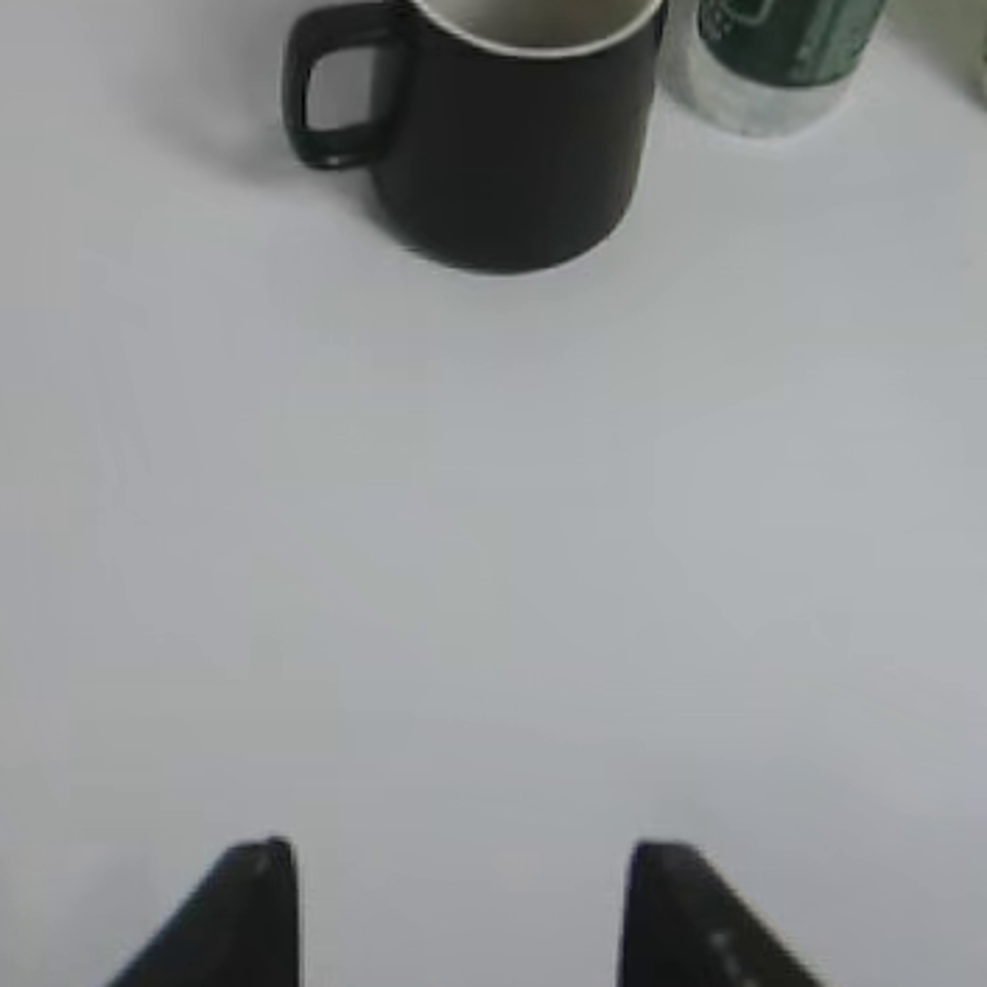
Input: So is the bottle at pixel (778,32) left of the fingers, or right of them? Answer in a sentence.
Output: With the gripper as reference, the bottle at pixel (778,32) sits to the right.
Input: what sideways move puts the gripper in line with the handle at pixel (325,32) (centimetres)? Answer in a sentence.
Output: Measured sideways from the fingers, the position of the handle at pixel (325,32) is 3.4cm left.
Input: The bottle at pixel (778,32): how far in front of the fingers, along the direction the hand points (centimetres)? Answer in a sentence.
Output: The approach depth from the fingertips to the bottle at pixel (778,32) is about 37.7cm.
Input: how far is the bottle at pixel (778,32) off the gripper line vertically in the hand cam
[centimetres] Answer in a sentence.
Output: The TCP, moving up or down in the tool frame to center on the bottle at pixel (778,32), needs to go 7.6cm up.
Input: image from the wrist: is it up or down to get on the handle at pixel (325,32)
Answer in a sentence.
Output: In the camera picture, the jaws need to travel toward the handle at pixel (325,32) by going up.
